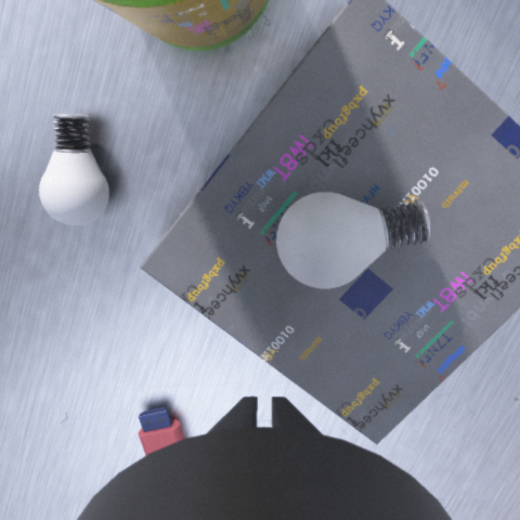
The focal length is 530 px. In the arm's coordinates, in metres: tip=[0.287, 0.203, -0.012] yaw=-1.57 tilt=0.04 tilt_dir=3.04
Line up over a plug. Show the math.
Plug: pixel (158, 429)
Where the gripper would land: (265, 321)
Offset right in the picture ≈ -0.050 m
Offset up in the picture ≈ -0.053 m
Picture right, in the arm's axes = (cos(yaw), sin(yaw)) = (cos(-1.57), sin(-1.57)) = (0.001, -1.000)
Picture up, in the arm's axes = (-sin(yaw), cos(yaw)) = (1.000, 0.001)
Move = offset right · picture right + offset up · picture up = -0.050 · (0.001, -1.000) + (-0.053) · (1.000, 0.001) = (-0.053, 0.050) m
New position = tip + move = (0.287, 0.203) + (-0.053, 0.050) = (0.234, 0.253) m
Distance to move = √((-0.053)² + 0.050²) = 0.073 m
Already lined up (within 0.02 m)? 0.073 ≥ 0.02, so no
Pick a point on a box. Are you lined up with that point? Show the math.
Box: pixel (377, 152)
Where the gripper would land: (265, 321)
Offset right in the picture ≈ 0.038 m
Offset up in the picture ≈ 0.080 m
Picture right, in the arm's axes = (cos(yaw), sin(yaw)) = (cos(-1.57), sin(-1.57)) = (0.001, -1.000)
Picture up, in the arm's axes = (-sin(yaw), cos(yaw)) = (1.000, 0.001)
Move = offset right · picture right + offset up · picture up = 0.038 · (0.001, -1.000) + 0.080 · (1.000, 0.001) = (0.080, -0.038) m
New position = tip + move = (0.287, 0.203) + (0.080, -0.038) = (0.367, 0.165) m
Distance to move = √(0.080² + (-0.038)²) = 0.089 m
Lined up (within 0.02 m)? 0.089 ≥ 0.02, so no
